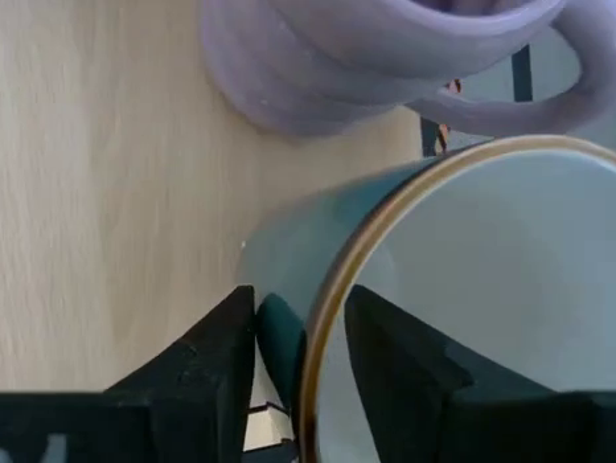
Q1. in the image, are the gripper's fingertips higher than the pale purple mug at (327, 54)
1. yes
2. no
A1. 2. no

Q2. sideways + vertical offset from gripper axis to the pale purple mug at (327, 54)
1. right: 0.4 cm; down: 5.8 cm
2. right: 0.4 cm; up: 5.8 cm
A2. 2. right: 0.4 cm; up: 5.8 cm

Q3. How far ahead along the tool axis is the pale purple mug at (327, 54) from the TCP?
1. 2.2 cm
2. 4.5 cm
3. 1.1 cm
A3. 3. 1.1 cm

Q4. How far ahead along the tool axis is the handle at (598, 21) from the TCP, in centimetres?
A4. 1.3 cm

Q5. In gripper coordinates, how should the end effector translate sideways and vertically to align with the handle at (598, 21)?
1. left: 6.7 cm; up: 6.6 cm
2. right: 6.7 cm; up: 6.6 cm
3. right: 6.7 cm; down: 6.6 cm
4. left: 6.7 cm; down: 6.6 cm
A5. 2. right: 6.7 cm; up: 6.6 cm

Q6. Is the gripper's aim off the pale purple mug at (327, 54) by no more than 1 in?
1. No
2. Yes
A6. 1. No

